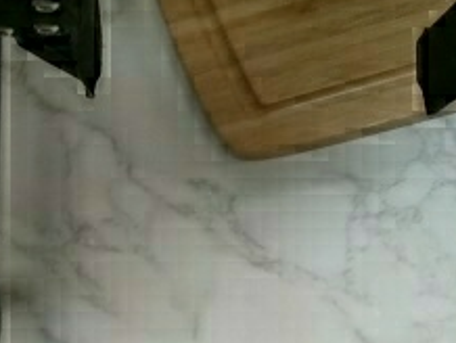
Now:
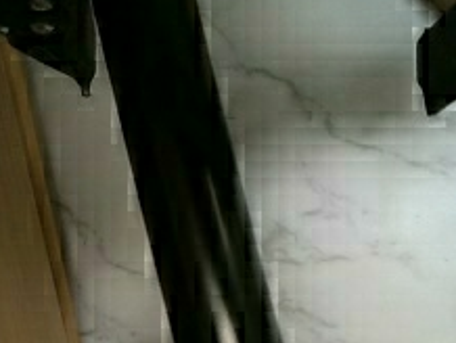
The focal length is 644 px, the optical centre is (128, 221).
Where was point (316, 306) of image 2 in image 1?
[95, 276]
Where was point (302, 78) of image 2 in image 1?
[121, 139]
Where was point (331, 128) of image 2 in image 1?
[130, 174]
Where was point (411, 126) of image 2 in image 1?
[174, 183]
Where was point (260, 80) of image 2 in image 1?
[98, 135]
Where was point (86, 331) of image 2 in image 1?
out of view
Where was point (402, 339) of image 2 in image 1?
[138, 306]
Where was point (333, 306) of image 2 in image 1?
[105, 278]
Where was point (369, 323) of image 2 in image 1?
[122, 292]
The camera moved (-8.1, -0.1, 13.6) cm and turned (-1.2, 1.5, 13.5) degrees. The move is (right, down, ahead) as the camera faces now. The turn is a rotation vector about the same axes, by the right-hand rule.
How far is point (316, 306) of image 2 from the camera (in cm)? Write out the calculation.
In image 1: (95, 276)
Lens distortion: small
Without the rotation = (95, 276) rotated by (1.2, -1.5, -13.5) degrees = (90, 271)
Disparity in x = 90 − 316 = -226 px
Pixels from centre = 90 − 128 = -38 px
Depth = (focal length × move right − pixels from centre × move ahead) / disparity = (644 × (-8.1) − (-38) × 13.6) / (-226) = (-5216.4 − (-516.8)) / (-226) = -4699.6 / (-226) = 20.8 cm
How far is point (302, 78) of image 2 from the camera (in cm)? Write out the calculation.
In image 1: (121, 139)
Lens distortion: small
Without the rotation = (121, 139) rotated by (1.2, -1.5, -13.5) degrees = (84, 131)
Disparity in x = 84 − 302 = -218 px
Pixels from centre = 84 − 128 = -44 px
Depth = (focal length × move right − pixels from centre × move ahead) / disparity = (644 × (-8.1) − (-44) × 13.6) / (-218) = (-5216.4 − (-598.4)) / (-218) = -4618 / (-218) = 21.2 cm
